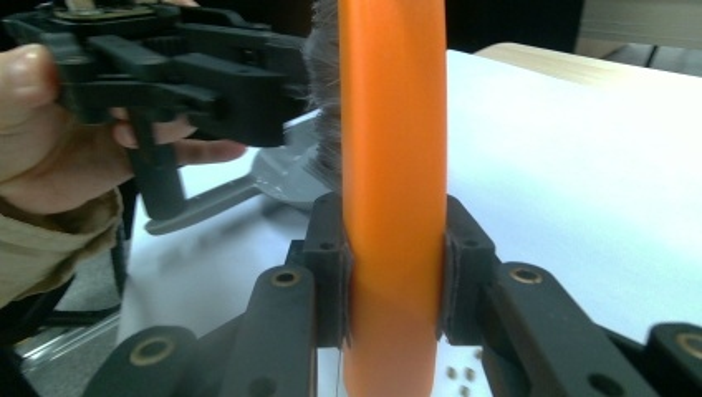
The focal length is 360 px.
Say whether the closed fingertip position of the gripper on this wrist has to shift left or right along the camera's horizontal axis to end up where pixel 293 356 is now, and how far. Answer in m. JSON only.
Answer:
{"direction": "left", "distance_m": 0.017}

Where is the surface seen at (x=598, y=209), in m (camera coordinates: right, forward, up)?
(0.173, 0.248, -0.007)

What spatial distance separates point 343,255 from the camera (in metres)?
0.079

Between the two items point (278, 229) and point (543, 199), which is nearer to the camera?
point (543, 199)

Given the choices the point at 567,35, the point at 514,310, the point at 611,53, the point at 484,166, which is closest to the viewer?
the point at 514,310

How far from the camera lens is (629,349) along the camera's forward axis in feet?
0.202

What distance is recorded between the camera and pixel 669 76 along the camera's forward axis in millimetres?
377

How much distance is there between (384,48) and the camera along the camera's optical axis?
75mm

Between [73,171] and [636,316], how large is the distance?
30.9cm

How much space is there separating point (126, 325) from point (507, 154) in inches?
13.88

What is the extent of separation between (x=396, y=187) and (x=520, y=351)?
39 millimetres

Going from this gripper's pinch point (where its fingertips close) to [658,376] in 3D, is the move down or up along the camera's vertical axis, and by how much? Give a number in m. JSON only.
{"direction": "down", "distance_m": 0.020}

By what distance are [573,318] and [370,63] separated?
60 millimetres

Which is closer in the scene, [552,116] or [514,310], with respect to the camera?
[514,310]

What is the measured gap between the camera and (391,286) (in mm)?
83

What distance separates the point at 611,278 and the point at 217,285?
0.904ft

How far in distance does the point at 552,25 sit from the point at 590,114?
1010 mm

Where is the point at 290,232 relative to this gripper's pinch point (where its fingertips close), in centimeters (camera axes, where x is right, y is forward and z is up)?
(-6.1, 20.7, -2.1)

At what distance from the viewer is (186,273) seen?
31.5 centimetres

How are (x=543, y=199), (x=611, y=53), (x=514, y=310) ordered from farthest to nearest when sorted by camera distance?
(x=611, y=53), (x=543, y=199), (x=514, y=310)

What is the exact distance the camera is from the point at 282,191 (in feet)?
1.153

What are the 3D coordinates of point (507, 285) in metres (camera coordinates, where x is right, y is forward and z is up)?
(0.029, 0.067, -0.016)

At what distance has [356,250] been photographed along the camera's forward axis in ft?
0.273

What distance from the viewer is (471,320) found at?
79mm

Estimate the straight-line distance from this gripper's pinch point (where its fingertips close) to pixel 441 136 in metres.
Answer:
0.041

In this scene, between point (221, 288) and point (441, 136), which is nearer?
point (441, 136)

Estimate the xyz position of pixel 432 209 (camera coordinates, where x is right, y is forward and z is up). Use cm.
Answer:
(1.9, 8.1, -0.2)
